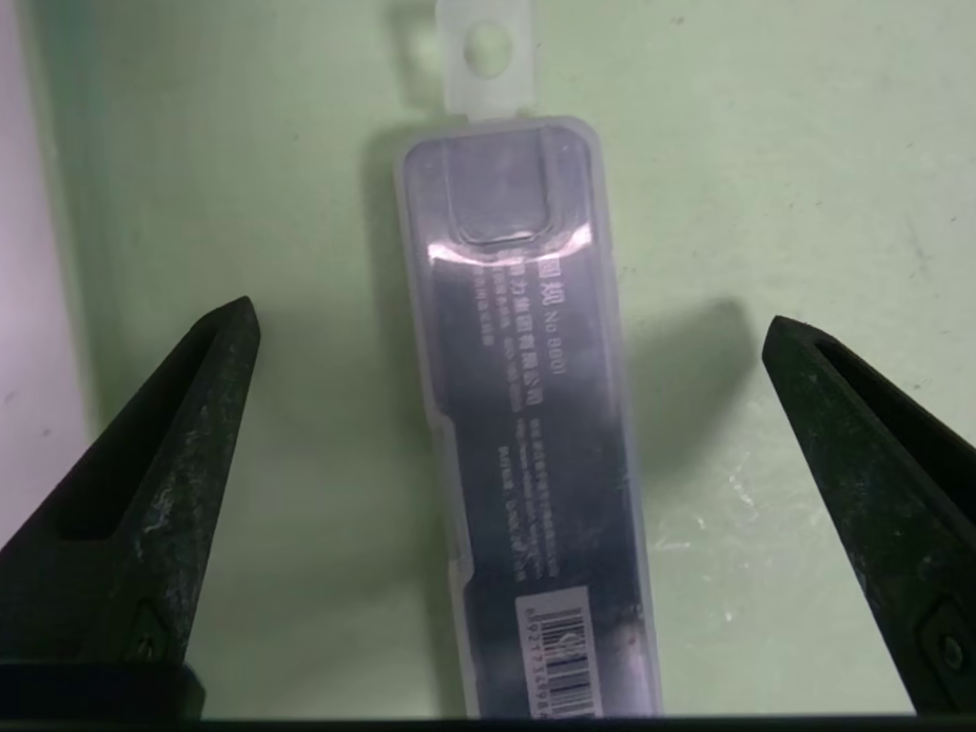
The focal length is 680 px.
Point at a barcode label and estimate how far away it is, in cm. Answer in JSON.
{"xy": [560, 670], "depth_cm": 12.0}
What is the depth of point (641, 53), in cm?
11.3
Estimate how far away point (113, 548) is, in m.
0.070
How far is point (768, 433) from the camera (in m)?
0.124
